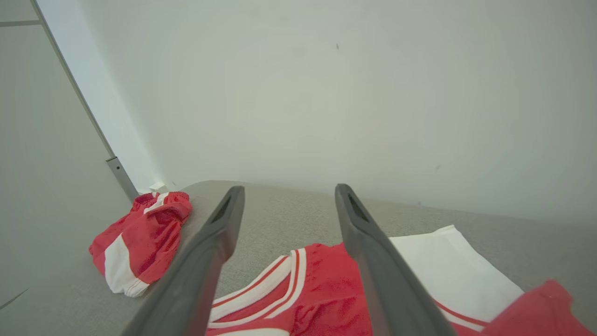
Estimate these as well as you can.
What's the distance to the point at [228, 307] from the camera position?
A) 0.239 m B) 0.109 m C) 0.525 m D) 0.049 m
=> A)
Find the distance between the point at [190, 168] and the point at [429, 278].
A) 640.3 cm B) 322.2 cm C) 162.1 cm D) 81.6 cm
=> D)
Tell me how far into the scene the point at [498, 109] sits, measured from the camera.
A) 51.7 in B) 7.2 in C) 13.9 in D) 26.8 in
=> C)
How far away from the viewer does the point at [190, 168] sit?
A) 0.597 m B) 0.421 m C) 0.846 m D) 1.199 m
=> C)
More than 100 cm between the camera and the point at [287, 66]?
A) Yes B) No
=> B)
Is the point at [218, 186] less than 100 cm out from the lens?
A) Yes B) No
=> A)
